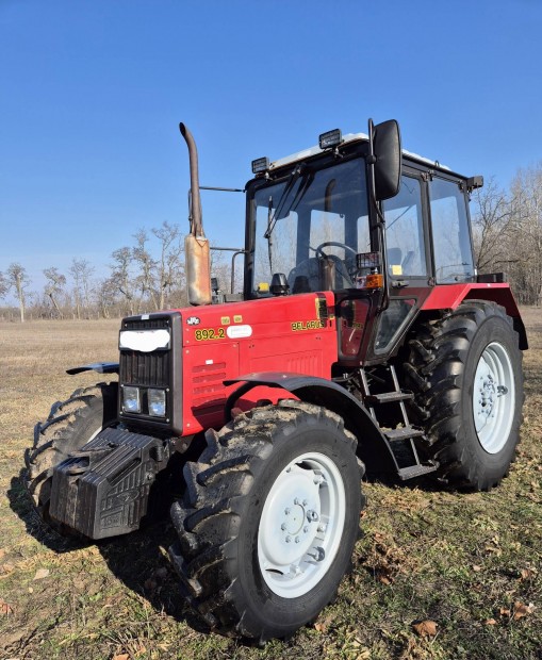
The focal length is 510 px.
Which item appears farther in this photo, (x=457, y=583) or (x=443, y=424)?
(x=443, y=424)

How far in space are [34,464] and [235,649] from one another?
1.70 metres

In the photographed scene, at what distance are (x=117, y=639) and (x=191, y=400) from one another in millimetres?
1239

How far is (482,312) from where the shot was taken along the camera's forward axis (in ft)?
13.7

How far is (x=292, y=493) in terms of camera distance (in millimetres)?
2686

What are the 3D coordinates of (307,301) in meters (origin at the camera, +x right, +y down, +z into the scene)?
(0.26, -0.20, 3.62)

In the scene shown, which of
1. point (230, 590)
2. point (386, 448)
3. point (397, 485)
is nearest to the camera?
point (230, 590)

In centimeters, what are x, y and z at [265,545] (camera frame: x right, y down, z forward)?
(-3, 107, 255)

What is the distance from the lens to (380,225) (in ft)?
11.3

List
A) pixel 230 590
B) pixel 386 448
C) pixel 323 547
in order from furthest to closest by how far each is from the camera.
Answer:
pixel 386 448
pixel 323 547
pixel 230 590

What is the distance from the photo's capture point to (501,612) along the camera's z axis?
255cm

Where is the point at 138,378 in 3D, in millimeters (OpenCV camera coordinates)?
(-831, 305, 3232)

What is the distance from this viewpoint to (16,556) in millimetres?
3385

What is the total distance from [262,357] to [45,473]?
4.99 feet

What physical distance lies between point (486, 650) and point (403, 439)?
149 centimetres

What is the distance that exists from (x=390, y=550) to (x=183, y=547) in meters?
1.52

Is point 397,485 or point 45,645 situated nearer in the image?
point 45,645

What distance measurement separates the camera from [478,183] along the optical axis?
484 cm

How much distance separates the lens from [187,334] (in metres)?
3.03

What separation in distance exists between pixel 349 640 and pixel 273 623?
0.37 meters

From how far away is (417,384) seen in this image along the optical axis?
384 centimetres

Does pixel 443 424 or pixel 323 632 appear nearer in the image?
pixel 323 632

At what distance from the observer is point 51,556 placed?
3361 mm
